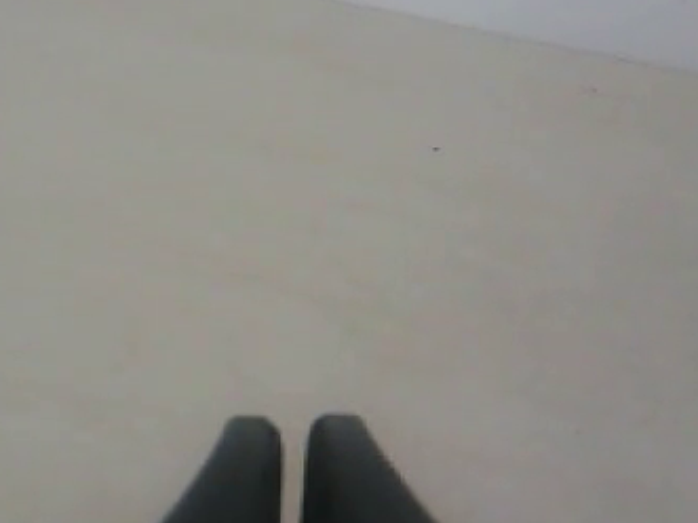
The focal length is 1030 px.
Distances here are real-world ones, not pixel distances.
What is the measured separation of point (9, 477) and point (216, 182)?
19.7 cm

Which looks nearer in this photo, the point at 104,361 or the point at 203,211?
the point at 104,361

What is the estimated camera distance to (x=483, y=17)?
689 millimetres

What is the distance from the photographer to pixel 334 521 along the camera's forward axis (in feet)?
0.300

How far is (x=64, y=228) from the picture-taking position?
1.433ft

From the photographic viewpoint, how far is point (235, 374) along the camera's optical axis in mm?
382

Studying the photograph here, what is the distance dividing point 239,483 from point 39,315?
311 millimetres

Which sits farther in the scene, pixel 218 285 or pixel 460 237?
pixel 460 237

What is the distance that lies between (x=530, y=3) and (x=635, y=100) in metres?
0.098

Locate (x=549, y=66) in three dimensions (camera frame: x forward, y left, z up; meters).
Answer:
(0.659, -0.126, 0.123)

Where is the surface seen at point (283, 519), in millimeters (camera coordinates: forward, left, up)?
(103, 6, -26)

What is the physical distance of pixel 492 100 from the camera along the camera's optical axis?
60.6cm

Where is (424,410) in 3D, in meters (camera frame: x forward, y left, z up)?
(0.384, -0.028, -0.055)

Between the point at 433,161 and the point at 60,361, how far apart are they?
239 mm

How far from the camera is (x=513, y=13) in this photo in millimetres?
684

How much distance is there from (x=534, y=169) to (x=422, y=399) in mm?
201

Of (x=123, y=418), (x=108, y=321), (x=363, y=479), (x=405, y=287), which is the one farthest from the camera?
(x=405, y=287)

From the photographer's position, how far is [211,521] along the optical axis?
3.51 inches

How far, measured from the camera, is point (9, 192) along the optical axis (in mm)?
450

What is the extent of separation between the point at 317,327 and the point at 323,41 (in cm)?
27.6

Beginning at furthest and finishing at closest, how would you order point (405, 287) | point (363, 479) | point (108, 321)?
1. point (405, 287)
2. point (108, 321)
3. point (363, 479)

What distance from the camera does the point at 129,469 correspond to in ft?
1.103
